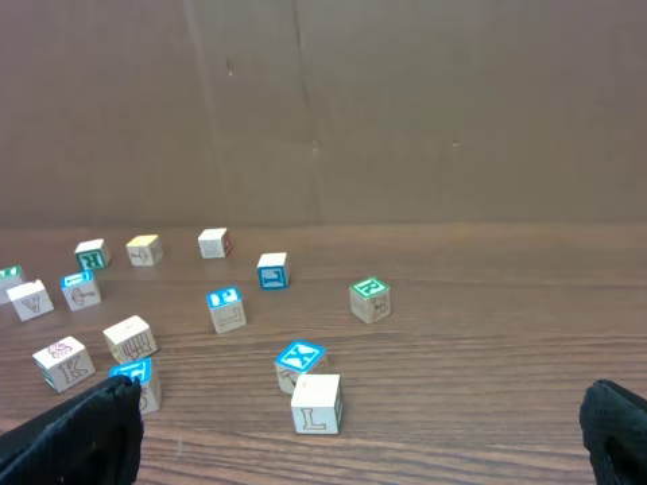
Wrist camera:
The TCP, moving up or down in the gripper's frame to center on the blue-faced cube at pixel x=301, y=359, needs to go 15 centimeters down.
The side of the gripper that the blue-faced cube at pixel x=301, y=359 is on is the left.
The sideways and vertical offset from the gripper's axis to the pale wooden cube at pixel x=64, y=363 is 26 centimeters left and 17 centimeters down.
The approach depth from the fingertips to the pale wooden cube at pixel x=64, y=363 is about 21 centimeters.
